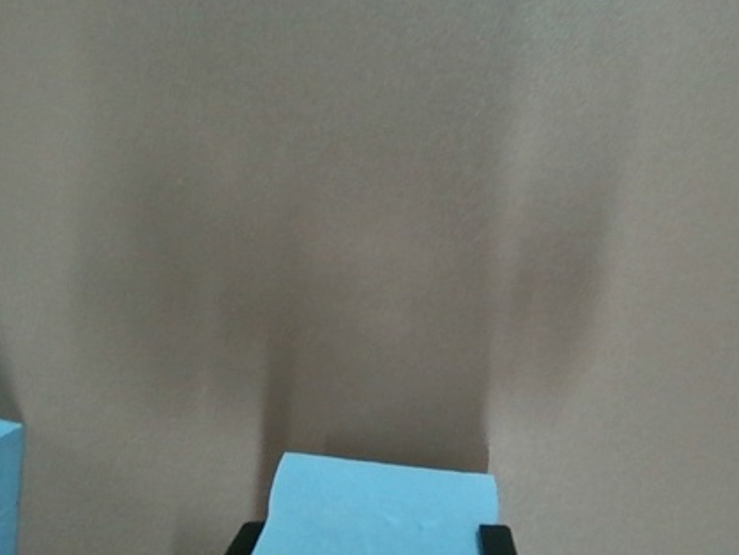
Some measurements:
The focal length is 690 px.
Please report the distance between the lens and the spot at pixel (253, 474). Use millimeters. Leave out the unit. 196
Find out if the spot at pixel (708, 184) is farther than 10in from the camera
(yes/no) no
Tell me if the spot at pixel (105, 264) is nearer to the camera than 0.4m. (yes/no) yes
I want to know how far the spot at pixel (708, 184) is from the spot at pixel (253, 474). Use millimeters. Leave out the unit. 150
